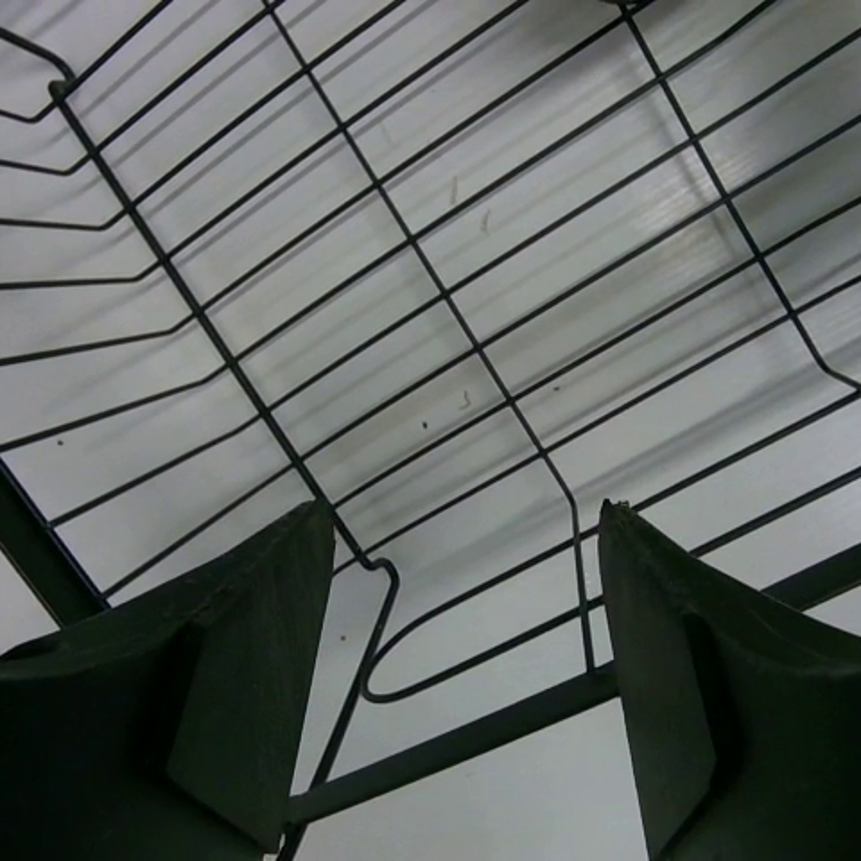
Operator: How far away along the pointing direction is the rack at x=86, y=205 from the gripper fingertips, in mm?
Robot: 211
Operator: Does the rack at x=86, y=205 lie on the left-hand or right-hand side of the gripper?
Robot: left
